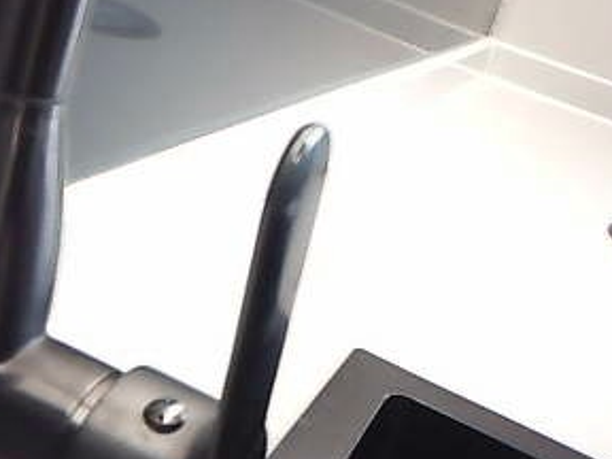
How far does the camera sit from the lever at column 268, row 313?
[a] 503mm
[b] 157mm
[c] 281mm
b
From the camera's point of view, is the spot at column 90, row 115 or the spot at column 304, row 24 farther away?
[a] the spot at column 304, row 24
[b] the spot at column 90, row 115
a
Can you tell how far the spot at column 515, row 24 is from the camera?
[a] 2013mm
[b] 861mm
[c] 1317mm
c
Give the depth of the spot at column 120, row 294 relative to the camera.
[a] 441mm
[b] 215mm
a
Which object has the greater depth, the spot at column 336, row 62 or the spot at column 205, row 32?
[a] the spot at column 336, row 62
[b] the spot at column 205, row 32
a
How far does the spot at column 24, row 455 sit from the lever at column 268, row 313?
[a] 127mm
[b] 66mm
b
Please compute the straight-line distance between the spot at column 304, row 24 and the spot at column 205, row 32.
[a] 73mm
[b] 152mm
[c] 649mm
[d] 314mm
b
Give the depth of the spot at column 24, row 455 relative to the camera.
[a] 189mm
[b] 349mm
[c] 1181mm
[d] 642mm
a
